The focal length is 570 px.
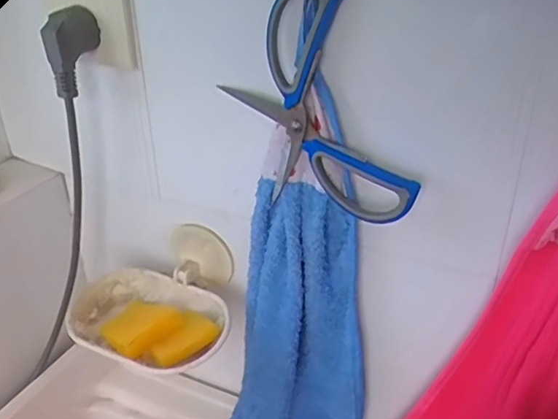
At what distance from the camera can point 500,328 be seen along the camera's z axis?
0.41 meters

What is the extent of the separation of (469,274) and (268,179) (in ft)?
0.56

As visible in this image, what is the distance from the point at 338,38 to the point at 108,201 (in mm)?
278

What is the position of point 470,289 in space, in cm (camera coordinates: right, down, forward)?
(14.8, 6.2, 43.6)

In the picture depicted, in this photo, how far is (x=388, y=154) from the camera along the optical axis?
522 mm

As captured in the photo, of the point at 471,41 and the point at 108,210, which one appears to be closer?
the point at 471,41

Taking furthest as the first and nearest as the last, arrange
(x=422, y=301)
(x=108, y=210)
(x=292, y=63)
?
(x=108, y=210), (x=422, y=301), (x=292, y=63)

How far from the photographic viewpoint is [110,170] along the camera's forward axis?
1.789 feet

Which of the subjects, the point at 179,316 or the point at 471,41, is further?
the point at 179,316

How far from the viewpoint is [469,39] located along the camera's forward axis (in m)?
0.28

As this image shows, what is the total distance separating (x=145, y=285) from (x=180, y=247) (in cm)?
4.7

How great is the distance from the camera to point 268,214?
0.45m

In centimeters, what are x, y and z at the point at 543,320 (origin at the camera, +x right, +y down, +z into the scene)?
(18.5, 7.7, 39.3)

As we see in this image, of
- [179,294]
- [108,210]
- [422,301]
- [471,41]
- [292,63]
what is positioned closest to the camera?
[471,41]

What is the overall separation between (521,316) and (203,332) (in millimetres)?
248

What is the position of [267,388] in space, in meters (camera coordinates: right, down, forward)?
(-0.010, 0.157, 0.499)

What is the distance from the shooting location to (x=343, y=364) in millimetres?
489

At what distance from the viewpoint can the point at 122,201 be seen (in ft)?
1.83

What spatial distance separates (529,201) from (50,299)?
1.596 feet

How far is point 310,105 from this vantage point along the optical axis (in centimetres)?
40.5

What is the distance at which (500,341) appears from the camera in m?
0.42

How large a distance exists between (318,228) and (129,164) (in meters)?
0.20

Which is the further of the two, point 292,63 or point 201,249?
point 201,249
